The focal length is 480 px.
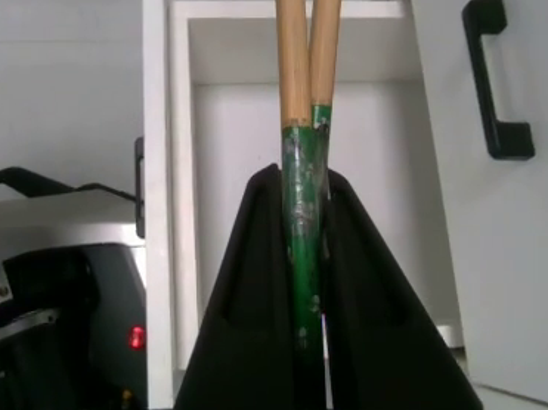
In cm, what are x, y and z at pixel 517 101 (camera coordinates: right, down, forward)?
(13.9, -6.0, 27.4)

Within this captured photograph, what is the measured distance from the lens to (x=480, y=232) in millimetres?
321

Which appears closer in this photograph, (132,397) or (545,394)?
(545,394)

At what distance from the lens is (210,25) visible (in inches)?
17.48

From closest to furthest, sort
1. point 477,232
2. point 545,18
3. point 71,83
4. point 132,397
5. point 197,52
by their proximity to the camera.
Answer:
point 545,18, point 477,232, point 197,52, point 132,397, point 71,83

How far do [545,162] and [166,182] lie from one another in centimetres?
24.3

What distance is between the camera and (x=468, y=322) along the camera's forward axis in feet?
1.130

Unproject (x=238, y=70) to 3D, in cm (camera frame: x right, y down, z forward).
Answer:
(-4.0, -15.0, 52.8)

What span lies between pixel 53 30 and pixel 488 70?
0.867 m

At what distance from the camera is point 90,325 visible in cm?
63.6

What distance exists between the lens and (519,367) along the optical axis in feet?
0.947

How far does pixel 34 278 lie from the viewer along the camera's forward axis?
2.117 feet

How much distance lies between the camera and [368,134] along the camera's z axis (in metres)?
0.543

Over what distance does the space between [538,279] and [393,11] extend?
0.299 m

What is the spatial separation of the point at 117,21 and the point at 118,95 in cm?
15.7

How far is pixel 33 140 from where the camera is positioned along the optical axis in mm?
863

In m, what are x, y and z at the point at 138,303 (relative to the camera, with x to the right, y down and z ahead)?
(-0.179, 0.129, 0.628)

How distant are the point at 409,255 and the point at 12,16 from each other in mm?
870

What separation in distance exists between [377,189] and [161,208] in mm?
267

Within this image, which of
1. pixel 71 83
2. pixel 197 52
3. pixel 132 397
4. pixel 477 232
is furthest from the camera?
pixel 71 83

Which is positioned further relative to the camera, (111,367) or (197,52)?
(111,367)

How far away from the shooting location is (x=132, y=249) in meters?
0.632

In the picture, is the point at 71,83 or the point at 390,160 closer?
the point at 390,160
